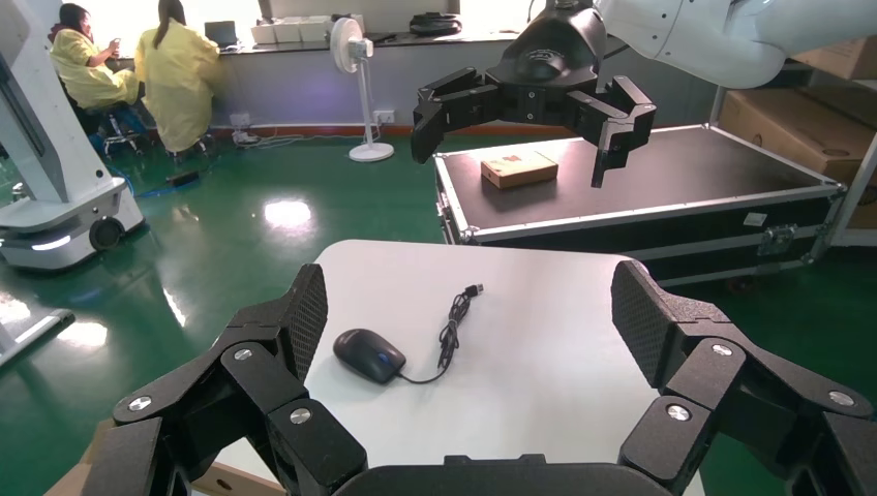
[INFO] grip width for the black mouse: 57 millimetres
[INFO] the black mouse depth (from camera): 637 millimetres
